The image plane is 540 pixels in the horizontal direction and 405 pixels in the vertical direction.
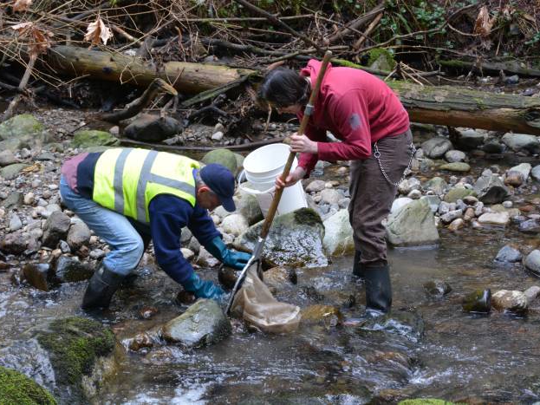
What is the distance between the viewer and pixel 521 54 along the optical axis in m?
10.5

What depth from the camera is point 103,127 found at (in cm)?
877

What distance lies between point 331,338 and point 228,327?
0.63 meters

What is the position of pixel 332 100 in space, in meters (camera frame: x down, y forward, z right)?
(-0.55, 3.65, 0.34)

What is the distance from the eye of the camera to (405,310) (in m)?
4.47

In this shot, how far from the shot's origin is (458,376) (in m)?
3.59

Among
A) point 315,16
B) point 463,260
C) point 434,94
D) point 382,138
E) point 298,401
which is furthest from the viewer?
point 315,16

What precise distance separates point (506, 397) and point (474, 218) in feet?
9.48

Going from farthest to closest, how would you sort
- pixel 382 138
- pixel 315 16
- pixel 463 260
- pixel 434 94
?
pixel 315 16 → pixel 434 94 → pixel 463 260 → pixel 382 138

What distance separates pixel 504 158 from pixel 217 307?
4457 millimetres

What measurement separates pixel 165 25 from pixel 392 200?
17.7 ft

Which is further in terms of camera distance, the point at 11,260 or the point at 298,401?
the point at 11,260

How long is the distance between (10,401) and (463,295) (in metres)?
3.10

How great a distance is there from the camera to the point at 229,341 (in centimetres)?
407

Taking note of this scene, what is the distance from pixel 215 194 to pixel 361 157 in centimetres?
91

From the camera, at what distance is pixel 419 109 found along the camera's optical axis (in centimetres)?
727

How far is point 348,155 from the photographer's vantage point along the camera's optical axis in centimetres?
371

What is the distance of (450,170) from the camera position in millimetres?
7091

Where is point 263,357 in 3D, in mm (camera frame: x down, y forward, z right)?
(892, 3883, -35)

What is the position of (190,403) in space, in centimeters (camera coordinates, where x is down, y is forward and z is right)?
(101, 340, -40)

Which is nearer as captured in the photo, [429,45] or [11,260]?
[11,260]

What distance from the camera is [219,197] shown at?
402 centimetres

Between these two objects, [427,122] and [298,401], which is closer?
[298,401]
